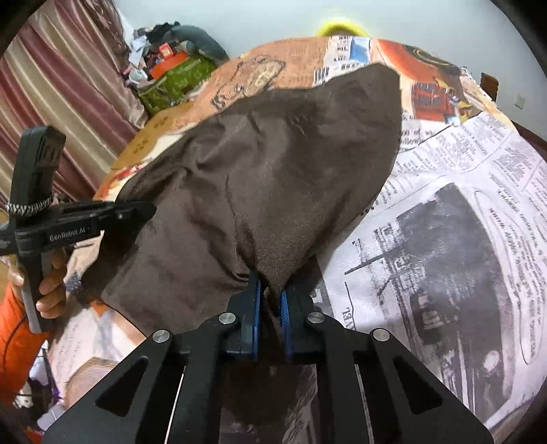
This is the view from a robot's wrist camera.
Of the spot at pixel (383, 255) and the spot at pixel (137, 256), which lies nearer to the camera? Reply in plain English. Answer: Closer: the spot at pixel (383, 255)
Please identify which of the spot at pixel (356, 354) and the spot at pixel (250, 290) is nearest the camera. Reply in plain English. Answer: The spot at pixel (356, 354) is closest.
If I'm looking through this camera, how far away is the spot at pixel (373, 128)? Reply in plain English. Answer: The depth is 13.5cm.
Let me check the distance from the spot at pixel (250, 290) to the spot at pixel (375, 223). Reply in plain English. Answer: That's roughly 8.0cm.
